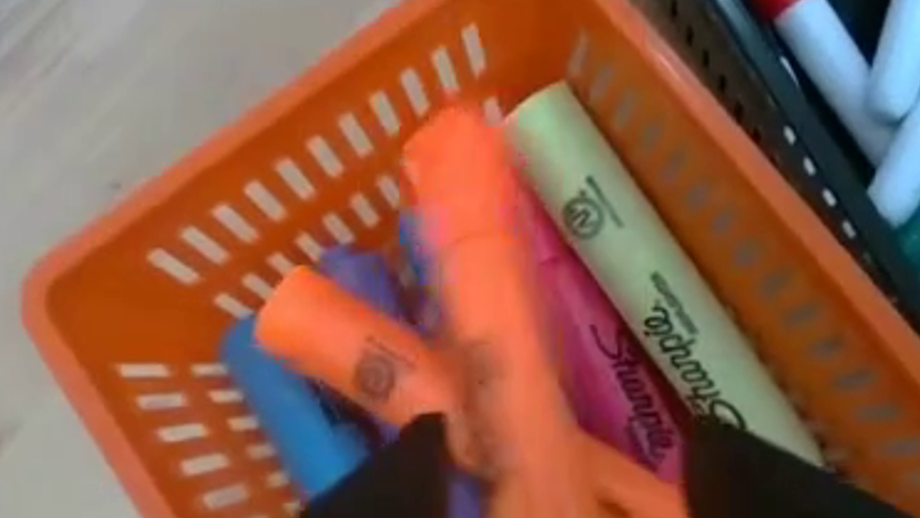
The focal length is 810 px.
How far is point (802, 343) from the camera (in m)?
0.14
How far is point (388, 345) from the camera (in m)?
0.15
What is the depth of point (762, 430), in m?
0.15
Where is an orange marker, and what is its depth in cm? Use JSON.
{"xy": [326, 333], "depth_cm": 14.9}
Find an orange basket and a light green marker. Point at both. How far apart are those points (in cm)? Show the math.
Orange basket: pixel (519, 23), depth ≈ 14.9 cm
Light green marker: pixel (586, 187), depth ≈ 15.8 cm
Gap in the image plane ≈ 3.2 cm
Depth gap = 15.8 - 14.9 = 0.9 cm
Straight-line distance = √(gap in the image plane² + depth gap²) = √(3.2² + 0.9²) = 3.3 cm
